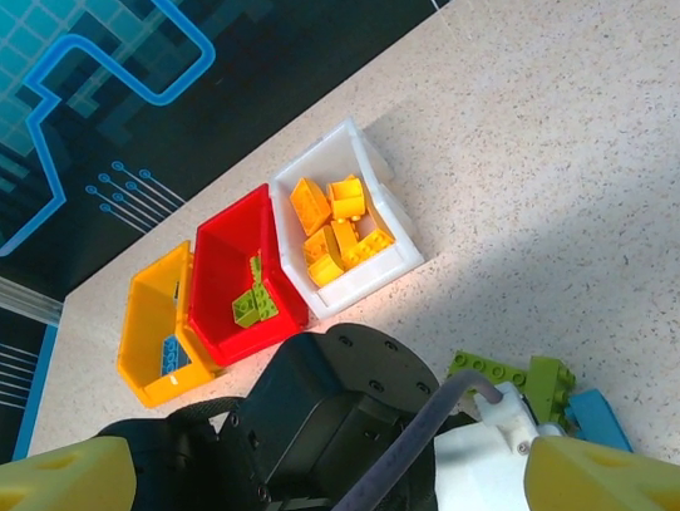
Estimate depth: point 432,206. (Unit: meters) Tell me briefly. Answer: 0.510 m.
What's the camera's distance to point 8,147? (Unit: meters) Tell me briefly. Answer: The camera is 0.735 m from point 8,147.
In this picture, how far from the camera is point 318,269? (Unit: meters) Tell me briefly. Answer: Estimated at 0.491 m.
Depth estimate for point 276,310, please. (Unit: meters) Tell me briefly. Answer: The depth is 0.539 m.
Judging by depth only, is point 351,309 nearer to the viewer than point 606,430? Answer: nope
